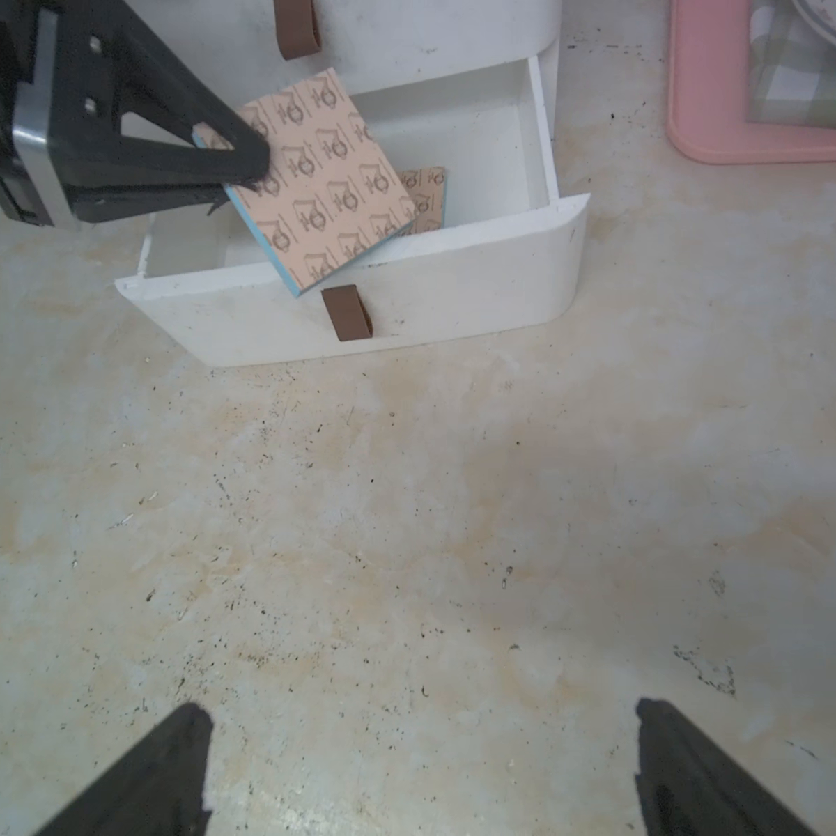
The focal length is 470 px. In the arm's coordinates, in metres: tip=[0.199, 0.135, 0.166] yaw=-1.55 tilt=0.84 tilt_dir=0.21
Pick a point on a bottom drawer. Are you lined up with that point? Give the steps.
Bottom drawer: pixel (488, 274)
Where the gripper would land, going straight down: (501, 656)
Gap right in the image ≈ 0.006 m (measured in the arm's xy plane; from this camera angle, the point appears left of the landing spot)
Gap up in the image ≈ 0.175 m
Image right, in the arm's axes = (cos(yaw), sin(yaw)) = (cos(-1.55), sin(-1.55)) = (0.021, -1.000)
Image up, in the arm's axes = (-sin(yaw), cos(yaw)) = (1.000, 0.021)
Move = gap right · image right + gap up · image up = 0.006 · (0.021, -1.000) + 0.175 · (1.000, 0.021) = (0.175, -0.002) m
Goal = tip + move = (0.199, 0.135) + (0.175, -0.002) = (0.374, 0.133) m
Length of the move = √(0.175² + (-0.002)²) = 0.175 m
Lined up (within 0.02 m)? 0.175 ≥ 0.02, so no
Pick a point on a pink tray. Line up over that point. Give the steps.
Pink tray: pixel (711, 132)
Where the gripper would land, going straight down: (501, 656)
Gap right in the image ≈ 0.151 m
Gap up in the image ≈ 0.295 m
Image right, in the arm's axes = (cos(yaw), sin(yaw)) = (cos(-1.55), sin(-1.55)) = (0.021, -1.000)
Image up, in the arm's axes = (-sin(yaw), cos(yaw)) = (1.000, 0.021)
Move = gap right · image right + gap up · image up = 0.151 · (0.021, -1.000) + 0.295 · (1.000, 0.021) = (0.298, -0.145) m
Goal = tip + move = (0.199, 0.135) + (0.298, -0.145) = (0.497, -0.010) m
Length of the move = √(0.298² + (-0.145)²) = 0.331 m
Lined up before the move (within 0.02 m)? 0.331 ≥ 0.02, so no
